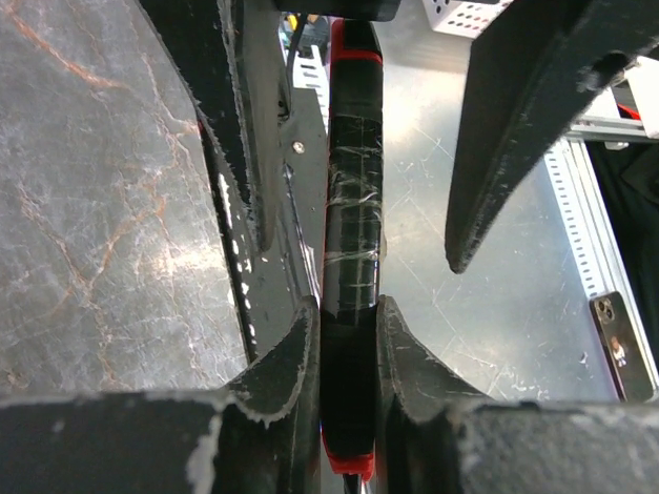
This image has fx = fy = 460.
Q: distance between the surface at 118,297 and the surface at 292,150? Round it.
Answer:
19 cm
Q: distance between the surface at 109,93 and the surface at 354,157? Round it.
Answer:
29 cm
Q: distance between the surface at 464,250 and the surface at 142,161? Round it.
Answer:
29 cm
